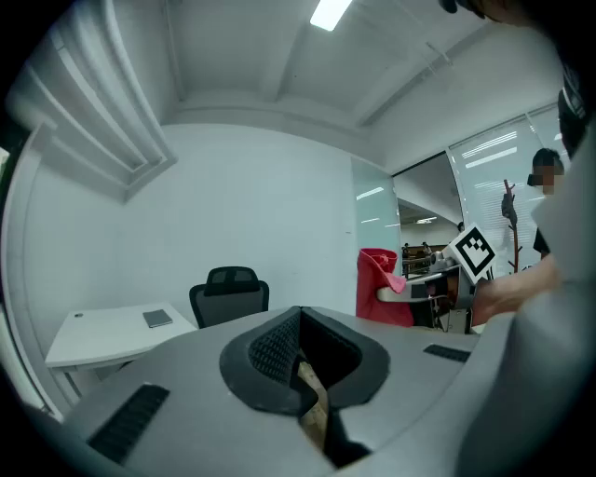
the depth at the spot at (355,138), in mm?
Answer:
It's roughly 1969 mm from the lens.
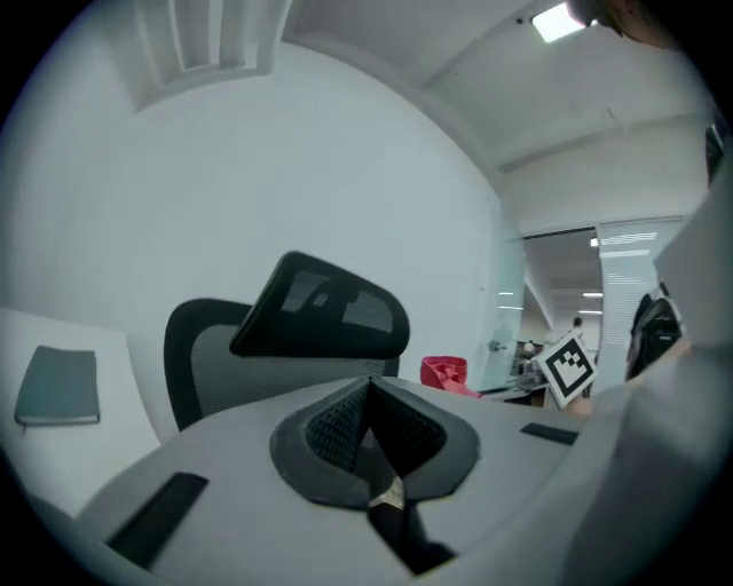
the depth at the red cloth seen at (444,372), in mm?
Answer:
It's roughly 187 mm from the lens.
